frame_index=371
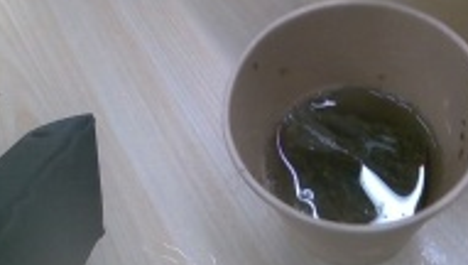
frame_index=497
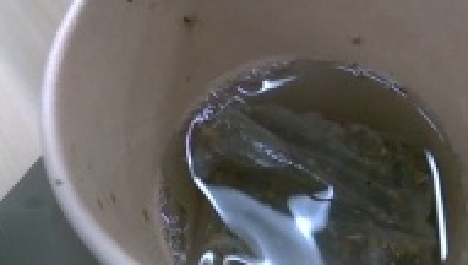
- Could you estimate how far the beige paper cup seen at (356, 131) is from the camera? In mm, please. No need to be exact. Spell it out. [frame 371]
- One hundred eighty-nine millimetres.
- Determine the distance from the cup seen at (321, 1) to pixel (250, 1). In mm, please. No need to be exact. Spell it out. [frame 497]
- Fourteen millimetres.
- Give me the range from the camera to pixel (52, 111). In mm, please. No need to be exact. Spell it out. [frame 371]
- Two hundred sixty-seven millimetres.
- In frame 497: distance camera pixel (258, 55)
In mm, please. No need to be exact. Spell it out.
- One hundred sixteen millimetres.
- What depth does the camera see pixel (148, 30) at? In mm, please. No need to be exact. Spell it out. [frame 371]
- Two hundred eighty millimetres.
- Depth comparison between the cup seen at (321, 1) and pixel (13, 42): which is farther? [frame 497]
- Pixel (13, 42).
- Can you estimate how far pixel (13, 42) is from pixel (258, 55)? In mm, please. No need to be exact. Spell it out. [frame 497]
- One hundred forty-four millimetres.
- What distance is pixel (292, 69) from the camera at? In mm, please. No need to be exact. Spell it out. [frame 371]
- One hundred seventy-nine millimetres.
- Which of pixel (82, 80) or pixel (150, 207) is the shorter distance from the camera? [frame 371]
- Pixel (150, 207).
